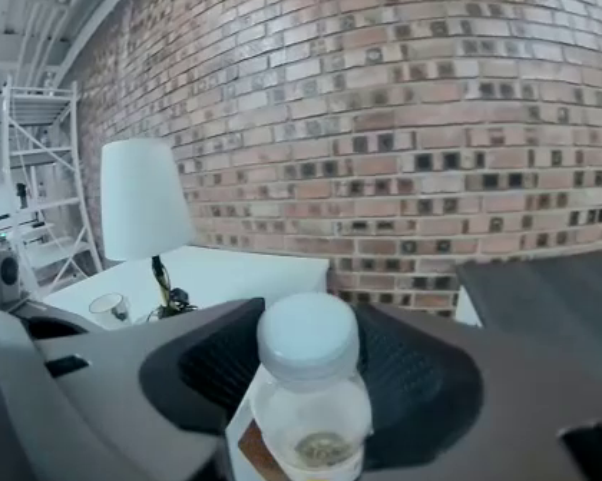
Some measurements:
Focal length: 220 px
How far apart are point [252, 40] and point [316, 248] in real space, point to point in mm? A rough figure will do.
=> around 730 mm
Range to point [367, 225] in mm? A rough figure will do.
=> around 614 mm
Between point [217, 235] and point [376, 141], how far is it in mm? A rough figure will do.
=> around 685 mm
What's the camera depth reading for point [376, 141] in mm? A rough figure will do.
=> around 515 mm
